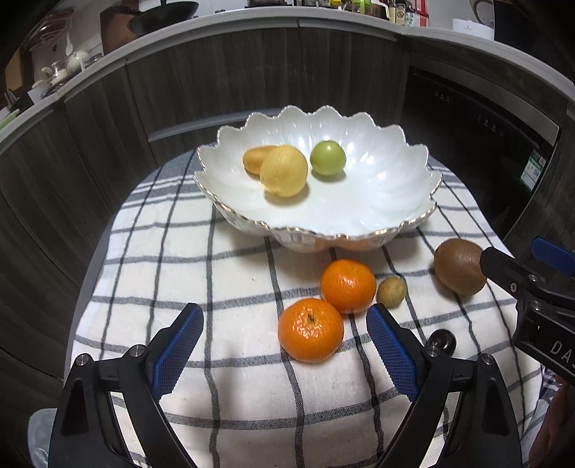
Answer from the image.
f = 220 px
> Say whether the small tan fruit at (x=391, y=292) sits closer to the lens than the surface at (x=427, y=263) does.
yes
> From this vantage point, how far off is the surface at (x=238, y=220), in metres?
0.169m
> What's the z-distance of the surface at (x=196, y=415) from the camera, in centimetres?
12.0cm
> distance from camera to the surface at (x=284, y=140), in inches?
12.6in
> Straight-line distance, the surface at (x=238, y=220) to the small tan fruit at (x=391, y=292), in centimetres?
13.7cm
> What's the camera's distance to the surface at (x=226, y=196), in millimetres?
232mm
